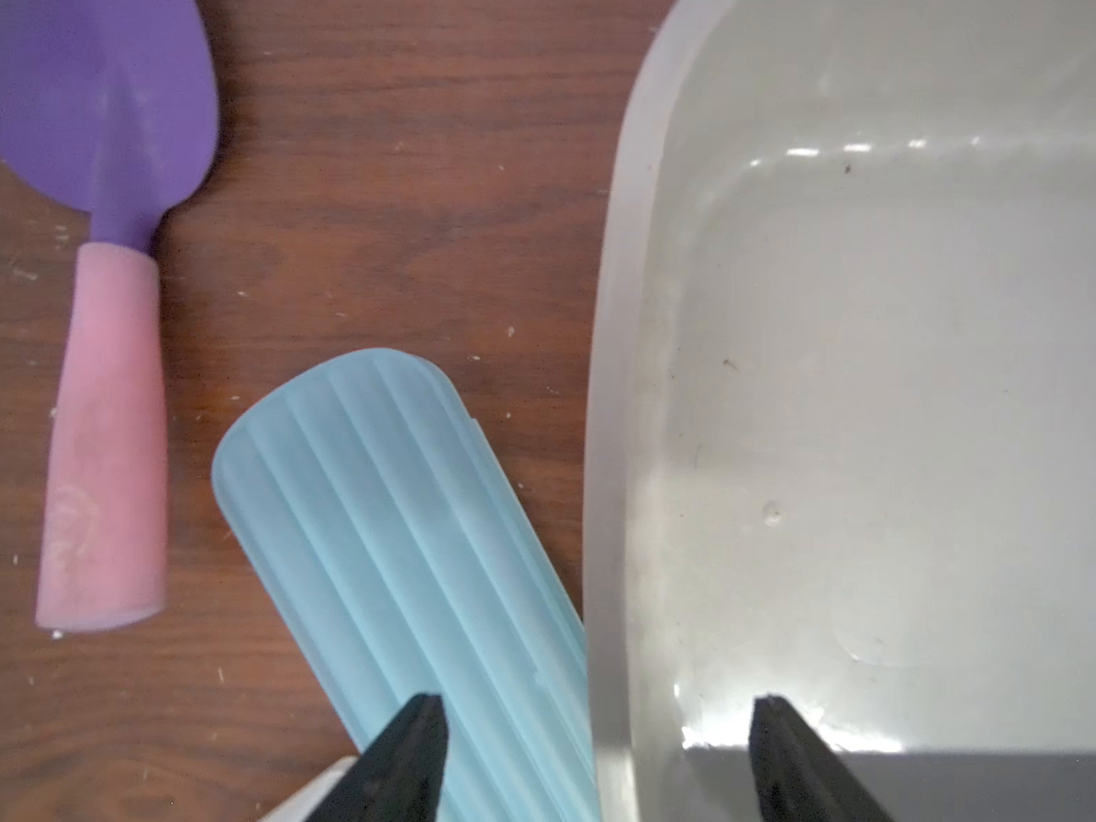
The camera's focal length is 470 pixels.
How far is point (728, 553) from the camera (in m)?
0.157
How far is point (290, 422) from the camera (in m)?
0.142
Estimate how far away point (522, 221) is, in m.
0.156
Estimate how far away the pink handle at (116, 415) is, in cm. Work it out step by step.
Real size: about 10.4 cm
Opposite edges: (98, 631), (130, 249)
Size in pixels = sqrt((130 - 98)^2 + (631 - 249)^2) = 383 px
Distance = focal length * real size / size in pixels = 470 * 10.4 / 383 = 12.8 cm
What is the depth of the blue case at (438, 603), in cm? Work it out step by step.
Real size: about 8.0 cm
Opposite edges: (316, 674), (540, 545)
Size in pixels = sqrt((540 - 316)^2 + (674 - 545)^2) = 258 px
Distance = focal length * real size / size in pixels = 470 * 8.0 / 258 = 14.6 cm
